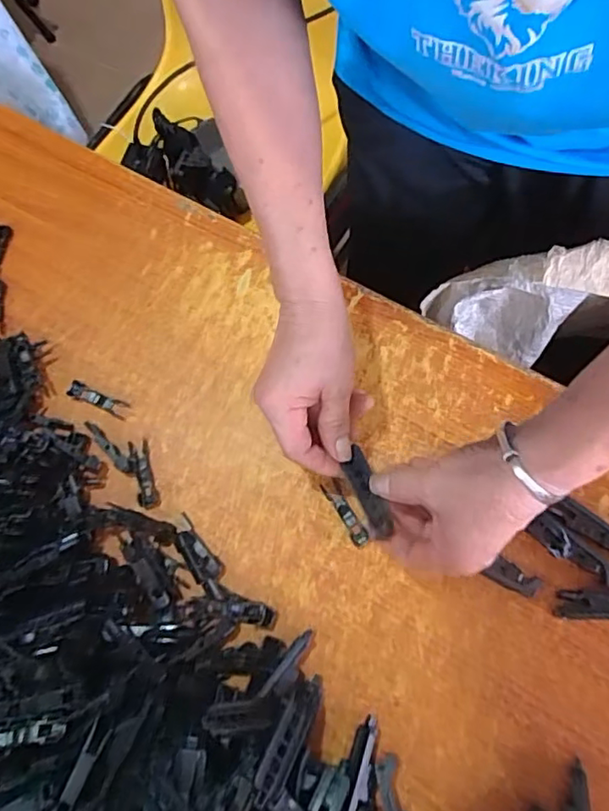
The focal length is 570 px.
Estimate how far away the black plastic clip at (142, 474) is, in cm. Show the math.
Edges: (132, 442), (147, 509)
Actual span ≈ 5.6 cm
Span in pixels = √((147 − 132)² + (509 − 442)²) = 69 px
Depth = focal length × actual span ÷ span in pixels = 570 × 5.6 ÷ 69 = 46.3 cm
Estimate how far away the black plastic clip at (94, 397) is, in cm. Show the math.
Edges: (68, 387), (126, 413)
Actual span ≈ 5.4 cm
Span in pixels = √((126 − 68)² + (413 − 387)²) = 64 px
Depth = focal length × actual span ÷ span in pixels = 570 × 5.4 ÷ 64 = 48.1 cm
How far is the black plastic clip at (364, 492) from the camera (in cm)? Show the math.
Edges: (351, 448), (391, 536)
Actual span ≈ 6.9 cm
Span in pixels = √((391 − 351)² + (536 − 448)²) = 97 px
Depth = focal length × actual span ÷ span in pixels = 570 × 6.9 ÷ 97 = 40.5 cm
